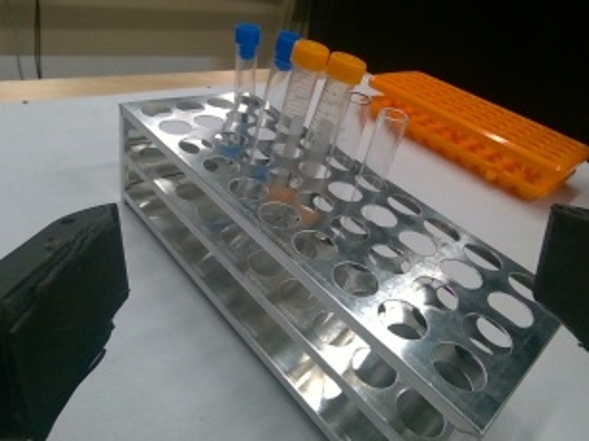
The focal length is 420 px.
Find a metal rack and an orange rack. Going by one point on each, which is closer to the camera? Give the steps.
Metal rack: pixel (382, 311), depth ≈ 15.5 cm
Orange rack: pixel (515, 152), depth ≈ 41.5 cm
Compare the depths: 15.5 < 41.5
Closer to the camera: metal rack
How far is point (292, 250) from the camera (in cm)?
17.3
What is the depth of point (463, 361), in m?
0.14
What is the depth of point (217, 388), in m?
0.20
